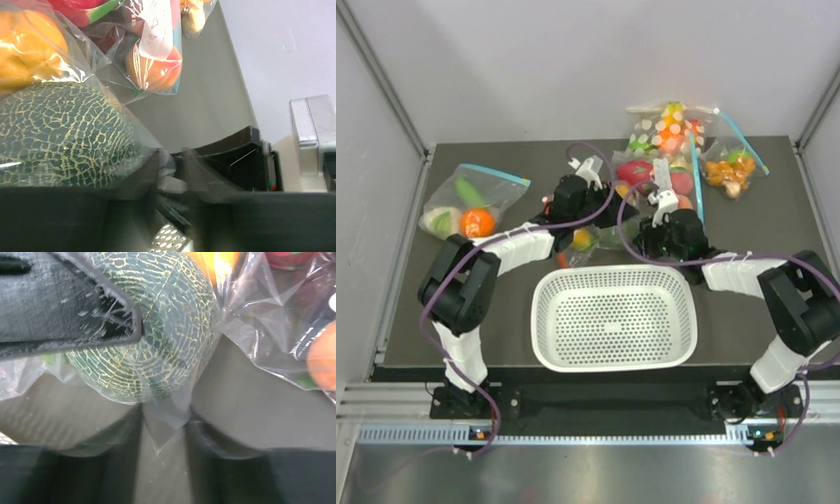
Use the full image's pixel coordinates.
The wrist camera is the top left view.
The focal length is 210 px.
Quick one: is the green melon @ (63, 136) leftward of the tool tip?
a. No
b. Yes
b. Yes
